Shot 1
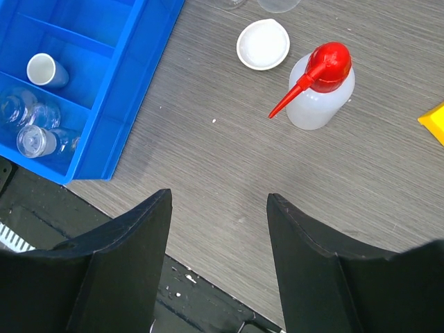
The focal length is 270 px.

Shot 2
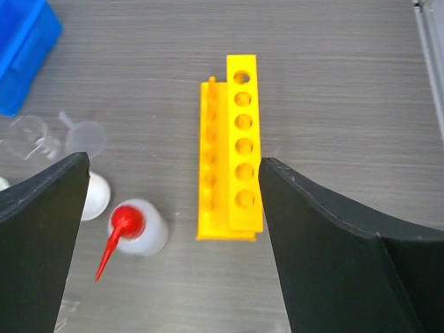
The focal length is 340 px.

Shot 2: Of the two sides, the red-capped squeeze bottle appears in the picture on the left.
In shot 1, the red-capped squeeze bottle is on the right.
